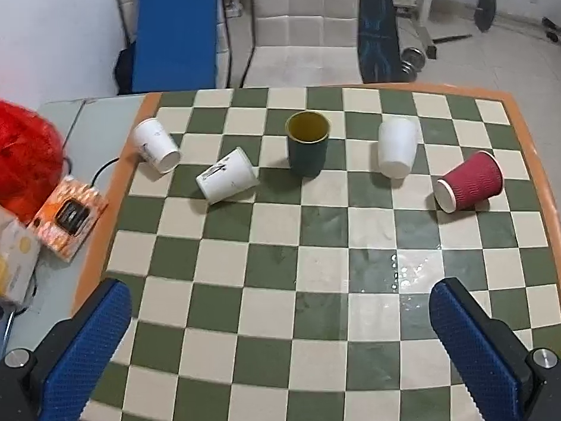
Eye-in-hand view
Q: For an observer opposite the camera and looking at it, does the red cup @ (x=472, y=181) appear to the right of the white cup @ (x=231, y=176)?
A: no
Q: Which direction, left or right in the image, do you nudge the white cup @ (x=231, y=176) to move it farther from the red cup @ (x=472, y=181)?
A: left
